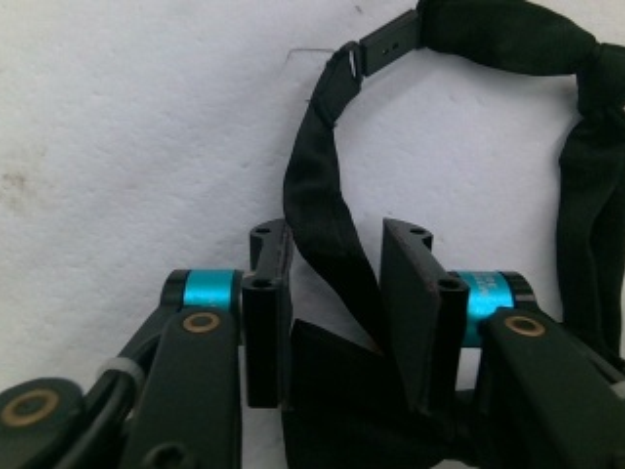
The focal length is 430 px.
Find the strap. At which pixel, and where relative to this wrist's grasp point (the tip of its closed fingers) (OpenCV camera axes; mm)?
(325, 196), offset (-2, -16, -21)

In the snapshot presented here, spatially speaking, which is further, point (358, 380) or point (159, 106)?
point (159, 106)

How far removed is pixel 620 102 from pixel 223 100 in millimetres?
101

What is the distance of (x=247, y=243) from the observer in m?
0.11

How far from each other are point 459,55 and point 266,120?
54mm

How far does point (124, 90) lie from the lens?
0.11 m

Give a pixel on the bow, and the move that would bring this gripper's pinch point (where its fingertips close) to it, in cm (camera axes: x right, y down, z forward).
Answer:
[350, 401], offset (0.3, 2.8, -2.3)

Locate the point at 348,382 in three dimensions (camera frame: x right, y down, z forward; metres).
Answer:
(0.007, 0.030, 0.087)

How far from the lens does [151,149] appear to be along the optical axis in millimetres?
112

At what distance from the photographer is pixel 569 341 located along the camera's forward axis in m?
0.06

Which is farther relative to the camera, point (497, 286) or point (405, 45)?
point (405, 45)

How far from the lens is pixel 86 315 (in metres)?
0.11

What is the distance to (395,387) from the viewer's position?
8.7 cm

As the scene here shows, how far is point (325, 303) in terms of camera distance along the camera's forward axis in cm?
11.1

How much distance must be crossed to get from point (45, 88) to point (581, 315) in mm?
153

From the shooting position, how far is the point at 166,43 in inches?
4.47

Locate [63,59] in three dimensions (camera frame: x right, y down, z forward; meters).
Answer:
(-0.068, -0.048, 0.112)

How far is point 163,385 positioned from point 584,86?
0.392 ft
